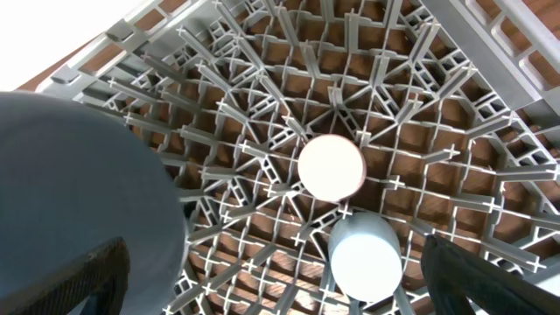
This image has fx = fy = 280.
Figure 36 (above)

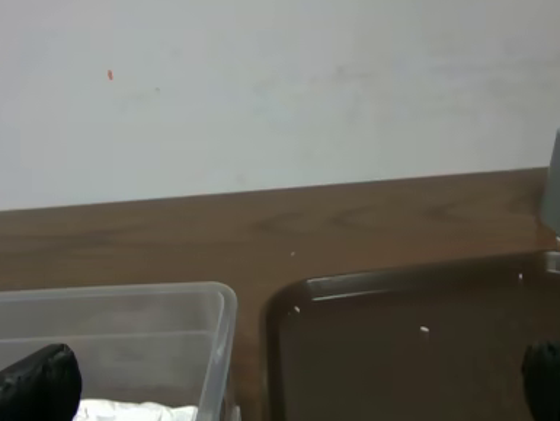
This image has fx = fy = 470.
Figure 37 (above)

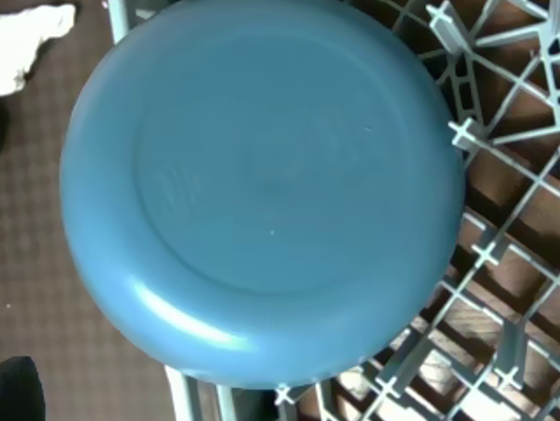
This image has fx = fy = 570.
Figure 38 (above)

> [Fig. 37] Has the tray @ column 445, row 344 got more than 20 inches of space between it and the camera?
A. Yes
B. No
B
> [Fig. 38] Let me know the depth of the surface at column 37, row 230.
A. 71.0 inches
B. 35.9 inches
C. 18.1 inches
C
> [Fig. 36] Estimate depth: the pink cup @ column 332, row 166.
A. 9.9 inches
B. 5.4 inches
A
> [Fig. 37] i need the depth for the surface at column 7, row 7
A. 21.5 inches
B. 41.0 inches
A
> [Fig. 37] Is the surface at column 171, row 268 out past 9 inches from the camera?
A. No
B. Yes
B
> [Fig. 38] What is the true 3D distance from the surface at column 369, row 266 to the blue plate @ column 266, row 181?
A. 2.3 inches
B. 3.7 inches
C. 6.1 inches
A
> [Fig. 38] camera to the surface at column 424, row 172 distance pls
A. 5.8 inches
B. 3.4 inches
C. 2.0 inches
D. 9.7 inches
D
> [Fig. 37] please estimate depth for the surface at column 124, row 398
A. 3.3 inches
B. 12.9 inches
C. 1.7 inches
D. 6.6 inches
B
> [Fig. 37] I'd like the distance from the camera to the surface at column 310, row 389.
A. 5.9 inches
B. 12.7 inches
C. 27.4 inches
B
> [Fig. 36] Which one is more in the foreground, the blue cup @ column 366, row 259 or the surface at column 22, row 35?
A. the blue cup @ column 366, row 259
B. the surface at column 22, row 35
A
